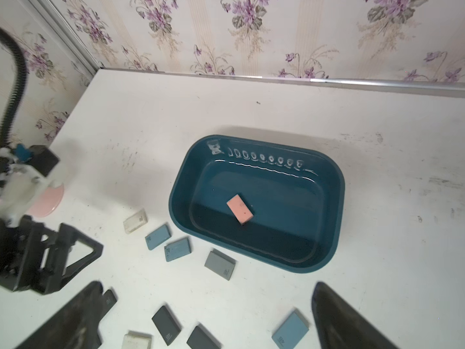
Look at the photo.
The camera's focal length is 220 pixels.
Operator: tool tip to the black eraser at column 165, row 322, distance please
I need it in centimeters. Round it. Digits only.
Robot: 30
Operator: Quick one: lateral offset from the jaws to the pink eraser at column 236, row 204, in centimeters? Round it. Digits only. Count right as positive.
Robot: 6
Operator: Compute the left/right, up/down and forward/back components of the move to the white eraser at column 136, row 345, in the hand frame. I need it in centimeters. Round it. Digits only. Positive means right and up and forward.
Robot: (-10, -29, 13)
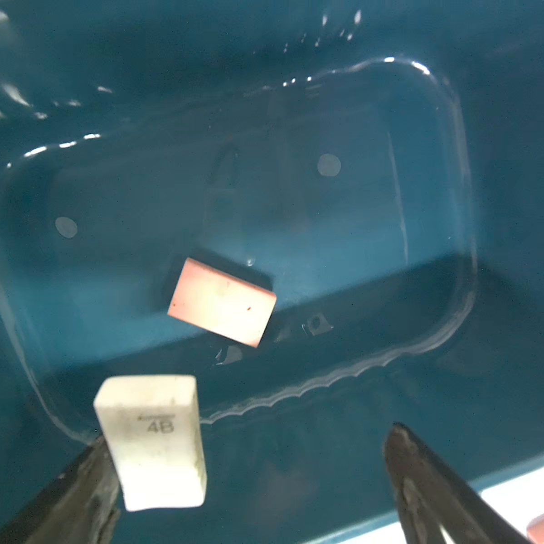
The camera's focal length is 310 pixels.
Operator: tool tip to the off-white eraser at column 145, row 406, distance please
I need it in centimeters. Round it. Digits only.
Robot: 4
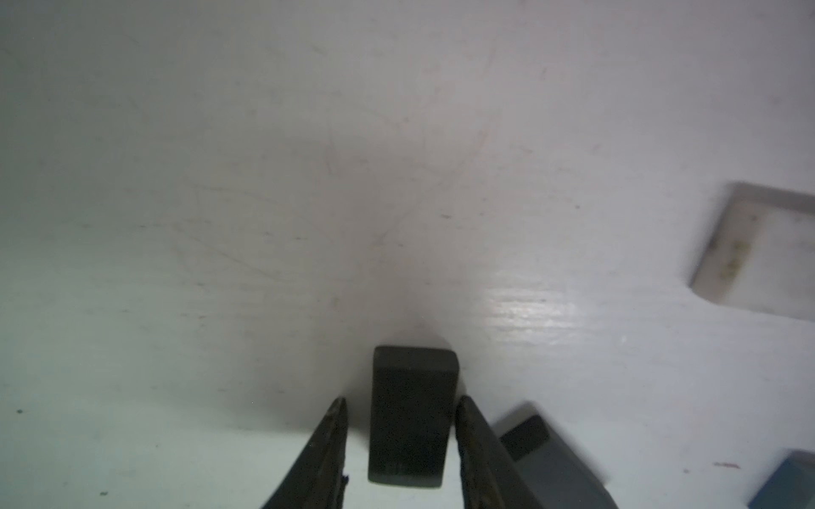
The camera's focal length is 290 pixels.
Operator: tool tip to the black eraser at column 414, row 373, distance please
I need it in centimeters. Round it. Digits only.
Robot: 2
